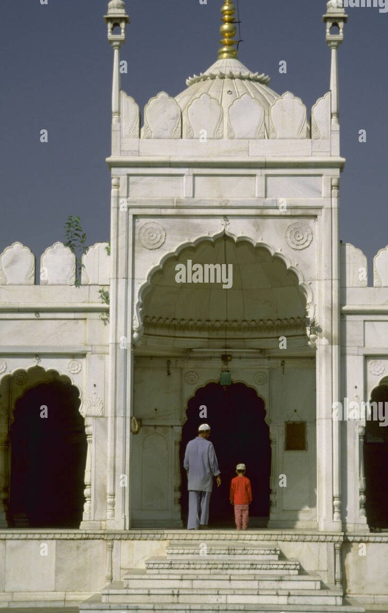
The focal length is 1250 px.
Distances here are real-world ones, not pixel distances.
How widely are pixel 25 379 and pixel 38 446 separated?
1664mm

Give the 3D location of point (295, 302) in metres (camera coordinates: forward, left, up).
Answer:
(19.39, -1.58, 0.06)

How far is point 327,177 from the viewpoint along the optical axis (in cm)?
1810

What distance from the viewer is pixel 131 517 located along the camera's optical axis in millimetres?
19434

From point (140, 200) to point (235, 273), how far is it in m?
2.35

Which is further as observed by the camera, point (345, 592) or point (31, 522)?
point (31, 522)

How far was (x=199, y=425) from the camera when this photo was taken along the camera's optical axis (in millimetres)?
20434

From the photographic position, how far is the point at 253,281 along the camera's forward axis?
19.7 m

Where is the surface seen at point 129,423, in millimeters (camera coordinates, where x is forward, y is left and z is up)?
(17940, 923, -1690)

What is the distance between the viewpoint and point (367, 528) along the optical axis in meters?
17.7

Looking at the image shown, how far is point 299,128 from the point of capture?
18.2 meters

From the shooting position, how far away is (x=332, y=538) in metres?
17.5

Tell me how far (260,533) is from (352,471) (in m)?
1.58

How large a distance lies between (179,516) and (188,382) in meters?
2.13

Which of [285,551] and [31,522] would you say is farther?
[31,522]

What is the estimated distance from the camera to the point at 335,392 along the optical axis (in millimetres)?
17805

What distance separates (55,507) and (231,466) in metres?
3.10

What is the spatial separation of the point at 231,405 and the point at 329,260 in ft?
12.5

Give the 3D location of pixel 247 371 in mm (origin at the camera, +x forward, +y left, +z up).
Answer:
(20016, -852, -1044)

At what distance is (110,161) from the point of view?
59.5 ft
